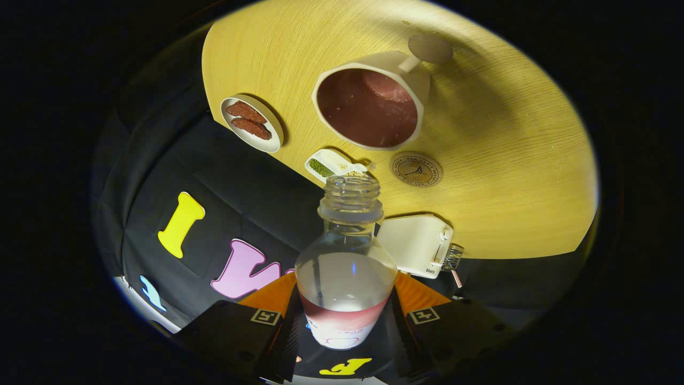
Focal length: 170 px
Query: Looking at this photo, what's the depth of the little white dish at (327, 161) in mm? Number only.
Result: 376
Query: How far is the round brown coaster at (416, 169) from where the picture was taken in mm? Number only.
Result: 280
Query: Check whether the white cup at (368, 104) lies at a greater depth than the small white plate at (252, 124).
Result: no
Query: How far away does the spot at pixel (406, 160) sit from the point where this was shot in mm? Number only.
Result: 271
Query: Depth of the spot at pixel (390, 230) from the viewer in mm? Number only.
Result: 440
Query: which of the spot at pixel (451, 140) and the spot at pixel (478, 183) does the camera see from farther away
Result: spot at pixel (478, 183)
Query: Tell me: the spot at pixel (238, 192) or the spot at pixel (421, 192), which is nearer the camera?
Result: spot at pixel (421, 192)
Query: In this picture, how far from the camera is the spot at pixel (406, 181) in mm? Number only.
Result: 333
